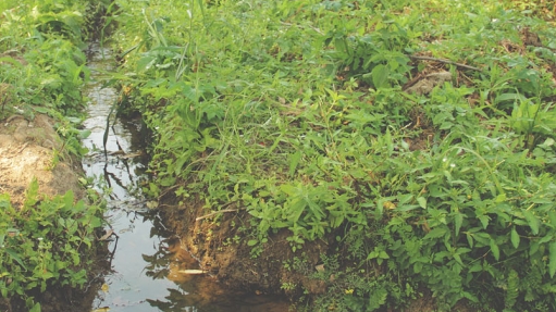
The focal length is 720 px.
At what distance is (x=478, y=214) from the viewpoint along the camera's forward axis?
3.13 m

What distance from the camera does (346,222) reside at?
3350mm

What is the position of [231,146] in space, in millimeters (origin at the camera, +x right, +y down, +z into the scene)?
(-246, -51, 3774)

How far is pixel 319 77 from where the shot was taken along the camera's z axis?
4147 mm

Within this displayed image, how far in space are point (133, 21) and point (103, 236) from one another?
6.54 ft

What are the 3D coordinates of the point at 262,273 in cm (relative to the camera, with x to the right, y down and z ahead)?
(-7, 55, 341)

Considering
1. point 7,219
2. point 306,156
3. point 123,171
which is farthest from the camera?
point 123,171

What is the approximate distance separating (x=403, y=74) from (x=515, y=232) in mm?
1391

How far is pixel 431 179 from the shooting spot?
3.26 meters

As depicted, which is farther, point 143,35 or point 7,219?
point 143,35

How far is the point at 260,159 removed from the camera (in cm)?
371

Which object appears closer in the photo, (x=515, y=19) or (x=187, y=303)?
(x=187, y=303)

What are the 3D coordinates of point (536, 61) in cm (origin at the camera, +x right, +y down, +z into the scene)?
(155, -57, 453)

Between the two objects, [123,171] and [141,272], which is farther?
[123,171]

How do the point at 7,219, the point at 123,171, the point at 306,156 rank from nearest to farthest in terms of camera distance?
1. the point at 7,219
2. the point at 306,156
3. the point at 123,171

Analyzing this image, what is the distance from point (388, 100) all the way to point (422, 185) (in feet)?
2.90

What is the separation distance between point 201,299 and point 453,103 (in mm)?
1701

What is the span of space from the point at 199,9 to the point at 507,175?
2.52 meters

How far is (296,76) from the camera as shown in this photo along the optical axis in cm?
428

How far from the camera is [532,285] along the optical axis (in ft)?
10.5

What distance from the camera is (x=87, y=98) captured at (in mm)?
4916

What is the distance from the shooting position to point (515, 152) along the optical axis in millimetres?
3739

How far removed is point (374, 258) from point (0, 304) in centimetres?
164
